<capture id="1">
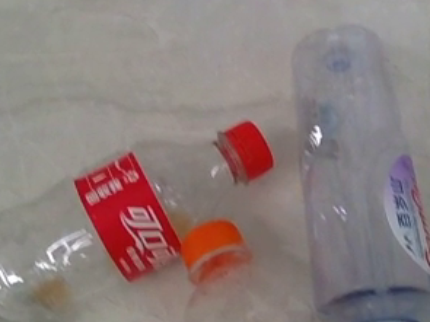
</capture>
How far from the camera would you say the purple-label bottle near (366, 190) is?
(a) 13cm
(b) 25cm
(b) 25cm
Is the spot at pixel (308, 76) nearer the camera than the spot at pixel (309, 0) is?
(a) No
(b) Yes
(b) Yes
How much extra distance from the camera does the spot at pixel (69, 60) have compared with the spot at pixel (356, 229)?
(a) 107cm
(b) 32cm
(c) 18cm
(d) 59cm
(c) 18cm
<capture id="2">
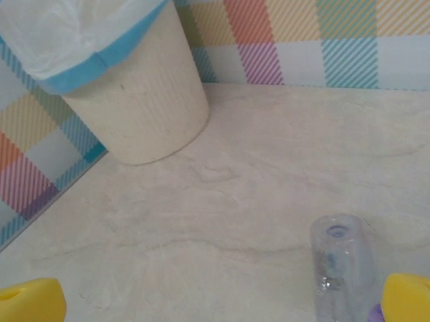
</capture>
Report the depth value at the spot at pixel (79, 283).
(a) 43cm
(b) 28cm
(a) 43cm
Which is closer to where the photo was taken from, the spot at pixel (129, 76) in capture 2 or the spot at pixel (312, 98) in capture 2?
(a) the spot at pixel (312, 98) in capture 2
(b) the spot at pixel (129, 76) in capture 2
(b) the spot at pixel (129, 76) in capture 2
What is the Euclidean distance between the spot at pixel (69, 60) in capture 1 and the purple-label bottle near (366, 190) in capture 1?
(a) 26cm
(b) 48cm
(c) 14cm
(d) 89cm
(a) 26cm
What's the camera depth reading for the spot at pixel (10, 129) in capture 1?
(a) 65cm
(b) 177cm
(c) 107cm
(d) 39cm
(d) 39cm
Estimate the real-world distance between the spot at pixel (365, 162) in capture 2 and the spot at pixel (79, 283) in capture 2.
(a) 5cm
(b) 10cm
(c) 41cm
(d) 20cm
(c) 41cm
